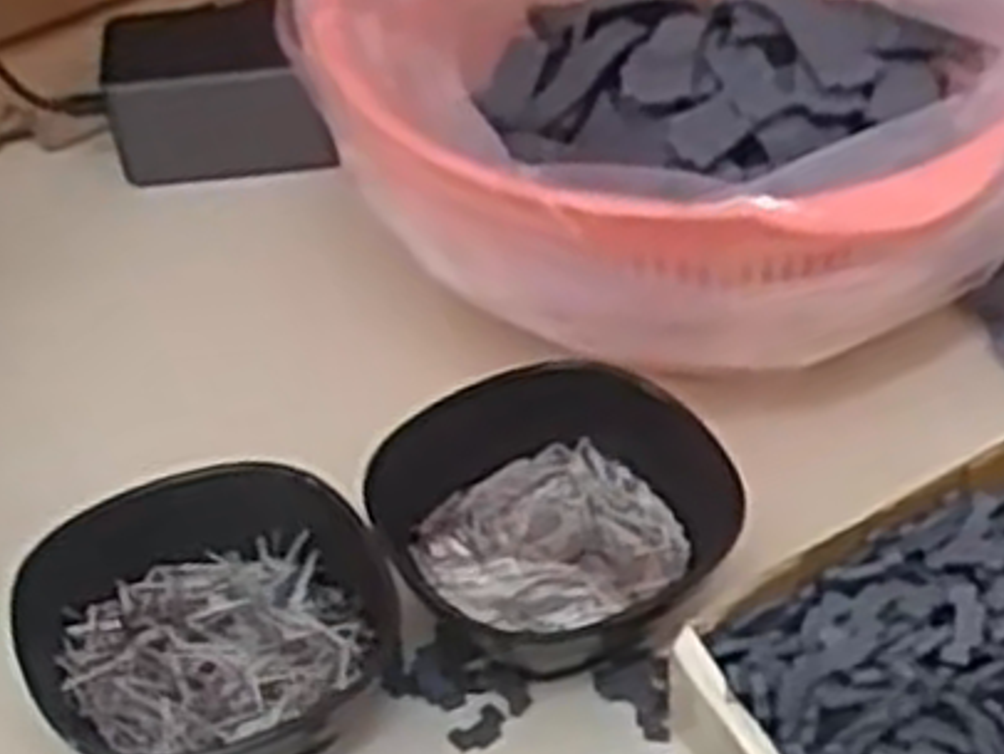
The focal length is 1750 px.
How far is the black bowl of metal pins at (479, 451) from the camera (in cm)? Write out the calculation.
Edge pixels: (434, 615), (673, 395)
Physical size ≈ 10.4 cm
Size in the image = √((673 - 434)² + (615 - 395)²) = 325 px
Distance from the camera = focal length × physical size / size in the image = 1750 × 10.4 / 325 = 56.0 cm
